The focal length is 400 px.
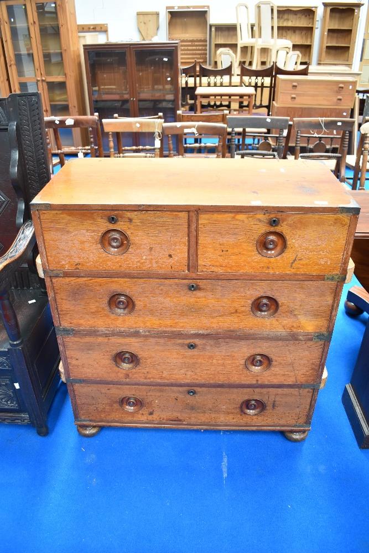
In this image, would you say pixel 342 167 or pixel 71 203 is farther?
pixel 342 167

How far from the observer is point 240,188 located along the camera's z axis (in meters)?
1.34

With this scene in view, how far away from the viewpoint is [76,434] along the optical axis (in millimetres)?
1801

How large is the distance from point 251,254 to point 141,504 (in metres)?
1.05

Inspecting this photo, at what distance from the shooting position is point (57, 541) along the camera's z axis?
1414 mm

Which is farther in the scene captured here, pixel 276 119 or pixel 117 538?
pixel 276 119

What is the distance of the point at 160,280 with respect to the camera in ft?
4.43

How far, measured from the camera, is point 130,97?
17.7 ft

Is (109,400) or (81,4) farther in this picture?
(81,4)

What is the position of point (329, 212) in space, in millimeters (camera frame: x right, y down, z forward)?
(433, -190, 1194)

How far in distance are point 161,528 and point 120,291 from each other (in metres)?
0.88

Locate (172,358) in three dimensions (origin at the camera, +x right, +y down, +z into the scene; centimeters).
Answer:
(-4, 31, 153)

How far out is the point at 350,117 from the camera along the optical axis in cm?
553

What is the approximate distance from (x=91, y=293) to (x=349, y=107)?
452 centimetres

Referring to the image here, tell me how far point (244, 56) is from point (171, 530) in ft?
30.9

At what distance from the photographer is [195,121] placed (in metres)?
3.01

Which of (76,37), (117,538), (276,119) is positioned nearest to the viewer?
(117,538)

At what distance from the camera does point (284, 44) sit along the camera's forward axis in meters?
6.77

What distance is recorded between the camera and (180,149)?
10.3ft

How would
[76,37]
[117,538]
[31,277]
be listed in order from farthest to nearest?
[76,37] > [31,277] > [117,538]

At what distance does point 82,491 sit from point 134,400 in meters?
0.39

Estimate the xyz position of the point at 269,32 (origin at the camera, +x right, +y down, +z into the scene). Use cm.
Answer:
(144, -415, 684)

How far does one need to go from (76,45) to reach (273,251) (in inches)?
219
